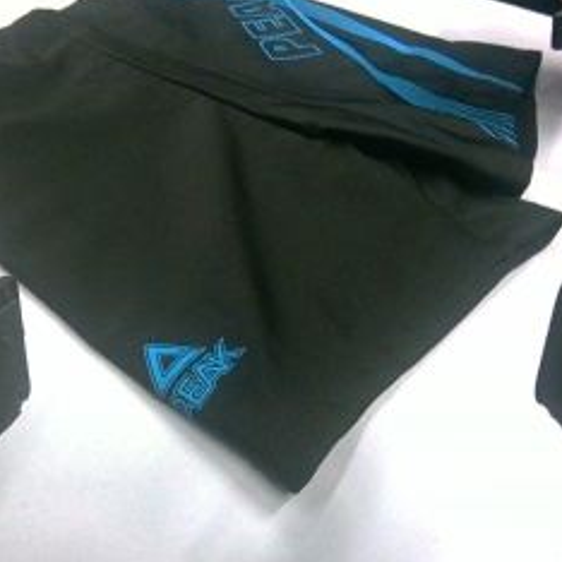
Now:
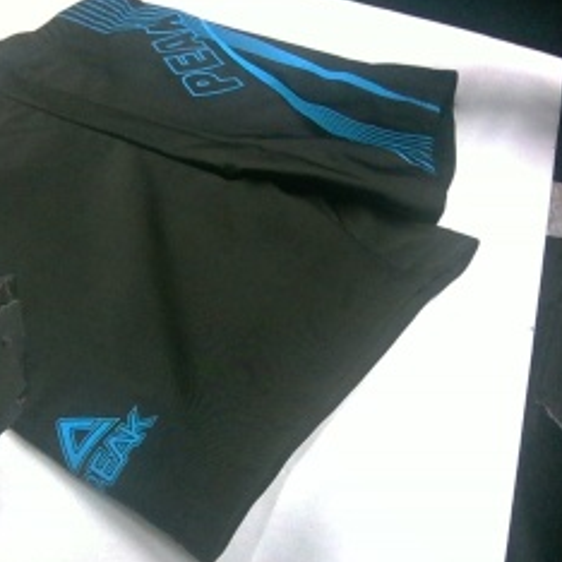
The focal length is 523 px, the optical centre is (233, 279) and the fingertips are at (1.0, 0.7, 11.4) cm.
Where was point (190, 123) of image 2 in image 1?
[269, 84]
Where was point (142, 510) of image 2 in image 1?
[230, 436]
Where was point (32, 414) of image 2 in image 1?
[119, 338]
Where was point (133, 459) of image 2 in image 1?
[221, 386]
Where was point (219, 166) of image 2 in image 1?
[301, 125]
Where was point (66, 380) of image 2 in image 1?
[150, 310]
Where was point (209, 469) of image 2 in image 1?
[296, 403]
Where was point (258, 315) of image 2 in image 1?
[340, 267]
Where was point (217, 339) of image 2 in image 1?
[300, 285]
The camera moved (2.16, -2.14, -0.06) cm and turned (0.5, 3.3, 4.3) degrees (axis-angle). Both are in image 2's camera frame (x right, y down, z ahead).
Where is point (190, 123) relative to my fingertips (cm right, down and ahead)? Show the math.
Same point in image 1: (269, 84)
Lens distortion: small
Corrected for the turn = (269, 84) rotated by (-0.5, -3.3, -4.3) degrees = (224, 88)
Disparity in y = 88 - 123 = -35 px
Pixels from centre = 88 - 279 = -191 px
Depth = (focal length * move down - pixels from centre * move ahead) / disparity = (523 * (-2.14) - (-191) * (-0.06)) / (-35) = (-1119.22 - 11.46) / (-35) = -1130.68 / (-35) = 32.3 cm
Right of the camera = (x - centre x) * depth / focal length = (190 - 233) * 32.3 / 523 = -2.7 cm
Down from the camera = (y - centre y) * depth / focal length = (123 - 279) * 32.3 / 523 = -9.6 cm
From the fingertips = (right, down, depth) - fingertips = (-2.7, -9.6, 32.3) - (1.0, 0.7, 11.4) = (-3.7, -10.3, 20.9) cm
Would closing now pinch that exact spot? no
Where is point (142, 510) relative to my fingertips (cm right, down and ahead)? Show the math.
Same point in image 1: (230, 436)
Lens distortion: small
Corrected for the turn = (230, 436) rotated by (-0.5, -3.3, -4.3) degrees = (212, 442)
Disparity in x = 212 - 142 = 70 px
Pixels from centre = 212 - 233 = -21 px
Depth = (focal length * move right - pixels from centre * move ahead) / disparity = (523 * 2.16 - (-21) * (-0.06)) / 70 = (1129.68 - 1.26) / 70 = 1128.42 / 70 = 16.1 cm
Right of the camera = (x - centre x) * depth / focal length = (142 - 233) * 16.1 / 523 = -2.8 cm
Down from the camera = (y - centre y) * depth / focal length = (510 - 279) * 16.1 / 523 = 7.1 cm
From the fingertips = (right, down, depth) - fingertips = (-2.8, 7.1, 16.1) - (1.0, 0.7, 11.4) = (-3.8, 6.4, 4.7) cm
Would closing now pinch that exact spot? no
